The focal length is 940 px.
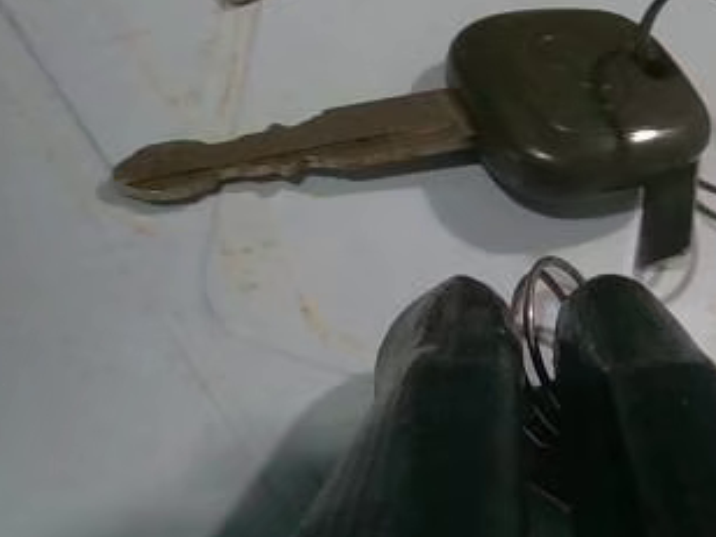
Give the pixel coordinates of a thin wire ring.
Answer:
(540, 291)

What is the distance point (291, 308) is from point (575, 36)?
0.056 metres

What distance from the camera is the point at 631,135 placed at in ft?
0.397

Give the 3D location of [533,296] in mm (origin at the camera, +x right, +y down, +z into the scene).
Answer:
(23, 4, 123)

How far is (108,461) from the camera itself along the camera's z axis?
10.2cm

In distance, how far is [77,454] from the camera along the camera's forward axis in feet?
0.334

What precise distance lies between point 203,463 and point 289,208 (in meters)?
0.036

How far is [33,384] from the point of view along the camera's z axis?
105mm

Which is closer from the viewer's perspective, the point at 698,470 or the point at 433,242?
the point at 698,470

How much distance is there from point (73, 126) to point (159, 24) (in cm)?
2.2

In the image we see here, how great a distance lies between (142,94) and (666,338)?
78mm

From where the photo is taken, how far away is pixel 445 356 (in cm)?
8.5

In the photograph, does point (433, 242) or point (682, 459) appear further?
point (433, 242)

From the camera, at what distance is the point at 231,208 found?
122mm

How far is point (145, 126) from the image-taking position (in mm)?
126

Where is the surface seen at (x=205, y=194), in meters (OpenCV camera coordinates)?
(-0.019, -0.009, 0.123)

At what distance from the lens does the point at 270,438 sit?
0.350ft

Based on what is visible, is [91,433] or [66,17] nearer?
[91,433]
